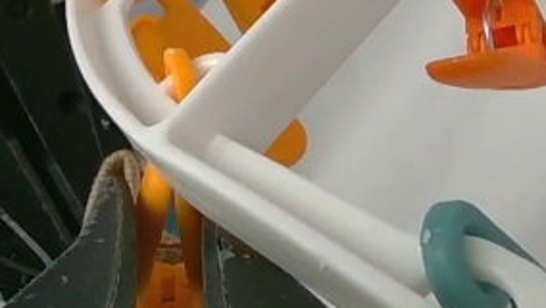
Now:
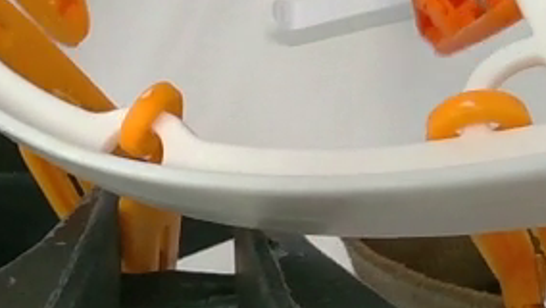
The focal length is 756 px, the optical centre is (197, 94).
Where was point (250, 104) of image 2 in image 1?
out of view
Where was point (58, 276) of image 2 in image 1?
on the gripper
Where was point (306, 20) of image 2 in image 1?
out of view
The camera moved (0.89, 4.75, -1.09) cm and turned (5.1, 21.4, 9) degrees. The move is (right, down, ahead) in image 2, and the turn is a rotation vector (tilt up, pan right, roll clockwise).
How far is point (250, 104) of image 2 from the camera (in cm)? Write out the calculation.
Match in image 1: out of view, so can't triangulate
Depth ≈ 57.9 cm
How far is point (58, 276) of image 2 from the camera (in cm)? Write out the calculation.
Match in image 1: it moves with the camera, so can't triangulate
Depth ≈ 9.5 cm
